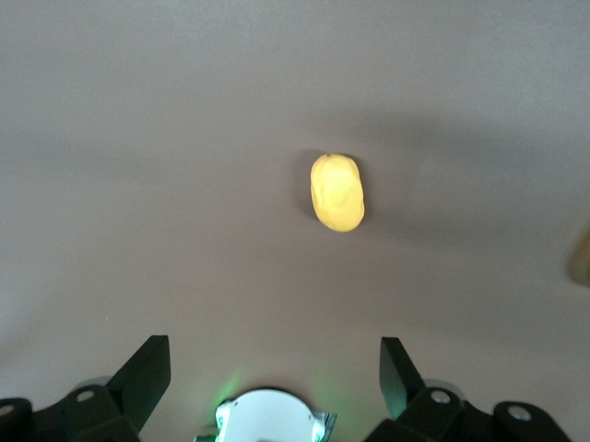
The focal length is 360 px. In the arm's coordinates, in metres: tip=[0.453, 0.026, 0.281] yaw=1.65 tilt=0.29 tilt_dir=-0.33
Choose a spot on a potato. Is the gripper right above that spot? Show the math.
Potato: pixel (337, 191)
Spot straight below the gripper: (313, 208)
Error right in the image ≈ 0.026 m
Error up in the image ≈ 0.023 m
Image right, in the arm's axes = (cos(yaw), sin(yaw)) = (cos(1.65), sin(1.65)) = (-0.079, 0.997)
Image up, in the arm's axes = (-sin(yaw), cos(yaw)) = (-0.997, -0.079)
Move = error right × image right + error up × image up = 0.026 × (-0.079, 0.997) + 0.023 × (-0.997, -0.079) = (-0.025, 0.024) m
Target = tip + move = (0.453, 0.026) + (-0.025, 0.024) = (0.428, 0.050) m
Distance to move = √((-0.025)² + 0.024²) = 0.035 m
Lined up (within 0.02 m)? 0.035 ≥ 0.02, so no
